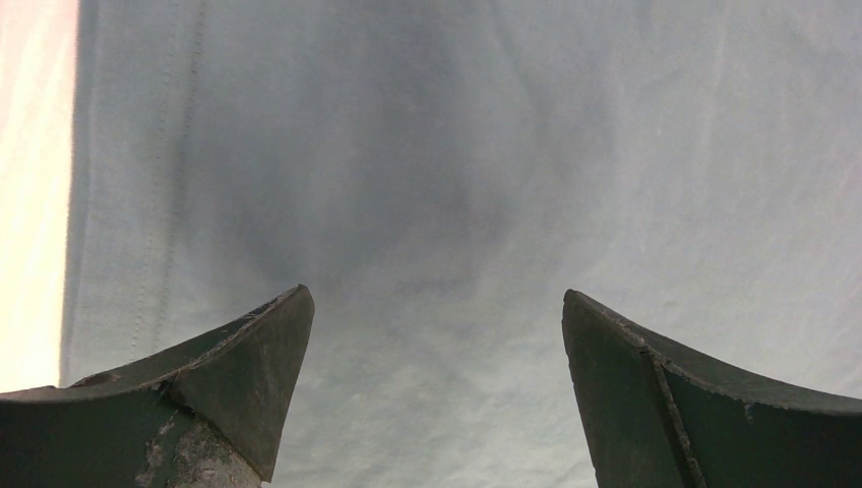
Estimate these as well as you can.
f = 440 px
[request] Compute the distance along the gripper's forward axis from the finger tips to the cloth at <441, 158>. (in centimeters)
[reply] approximately 4.6cm
